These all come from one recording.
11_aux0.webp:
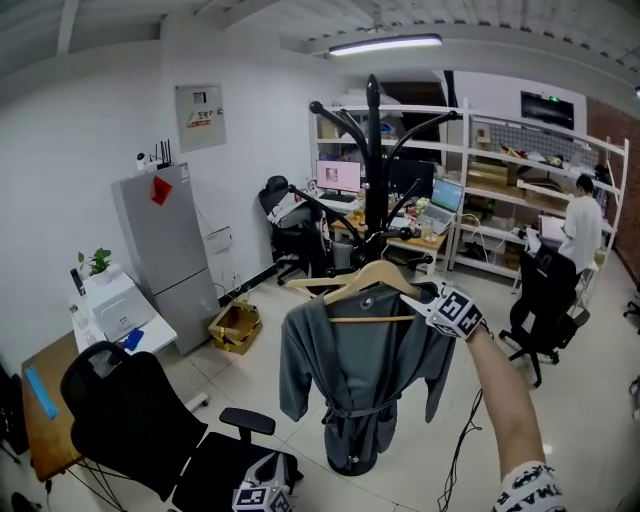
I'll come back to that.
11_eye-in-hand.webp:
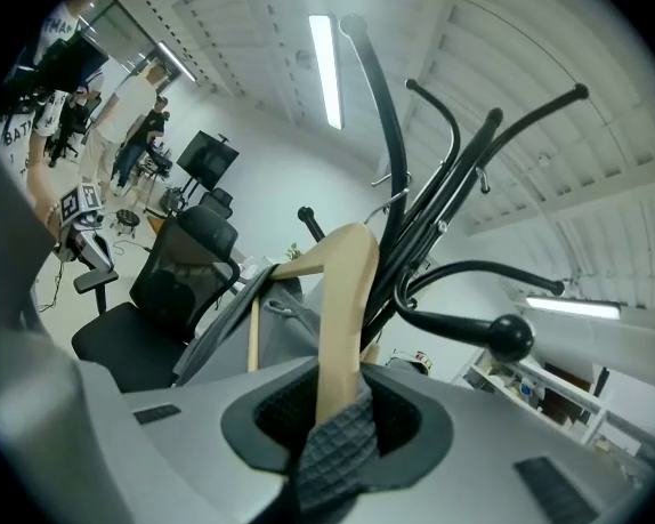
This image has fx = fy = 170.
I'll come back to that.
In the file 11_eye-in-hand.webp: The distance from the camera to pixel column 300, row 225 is 2.34 metres.
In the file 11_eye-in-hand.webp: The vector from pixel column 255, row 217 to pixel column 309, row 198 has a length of 0.84 metres.
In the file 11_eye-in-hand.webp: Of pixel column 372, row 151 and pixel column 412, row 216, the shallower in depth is pixel column 412, row 216.
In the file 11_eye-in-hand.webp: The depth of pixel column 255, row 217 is 2.41 metres.
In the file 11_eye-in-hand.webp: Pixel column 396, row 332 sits 1.91 metres from the camera.
